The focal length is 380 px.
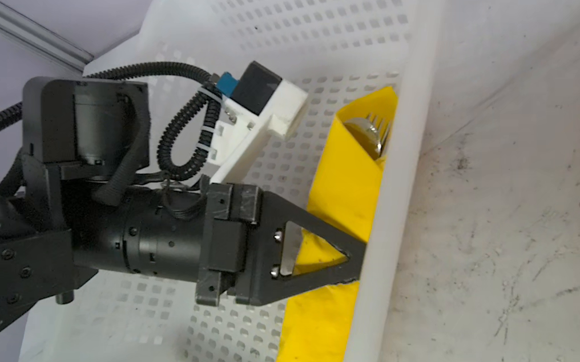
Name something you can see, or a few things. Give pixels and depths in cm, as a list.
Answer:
- utensils (376, 132): 27.3 cm

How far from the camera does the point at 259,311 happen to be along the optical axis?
31.6 cm

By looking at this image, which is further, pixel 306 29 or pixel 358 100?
pixel 306 29

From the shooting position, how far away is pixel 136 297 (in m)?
0.340

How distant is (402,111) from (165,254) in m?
0.153

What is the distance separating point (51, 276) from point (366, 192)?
0.192 m

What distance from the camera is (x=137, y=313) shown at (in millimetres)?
342

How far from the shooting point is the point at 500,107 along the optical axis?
251mm

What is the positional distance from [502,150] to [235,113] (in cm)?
17.0

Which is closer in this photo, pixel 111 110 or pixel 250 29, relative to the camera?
pixel 111 110

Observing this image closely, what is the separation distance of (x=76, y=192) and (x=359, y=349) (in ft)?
0.627

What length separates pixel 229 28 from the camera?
348 mm

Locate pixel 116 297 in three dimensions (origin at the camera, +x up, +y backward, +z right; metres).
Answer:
(-0.095, -0.325, -0.152)

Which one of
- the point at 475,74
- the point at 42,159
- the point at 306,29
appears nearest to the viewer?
the point at 42,159

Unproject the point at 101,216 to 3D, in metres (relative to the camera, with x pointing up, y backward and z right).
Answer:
(-0.021, -0.233, -0.117)

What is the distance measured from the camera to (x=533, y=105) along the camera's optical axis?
0.240 metres

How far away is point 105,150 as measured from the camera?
0.219 m

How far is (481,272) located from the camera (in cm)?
23.1
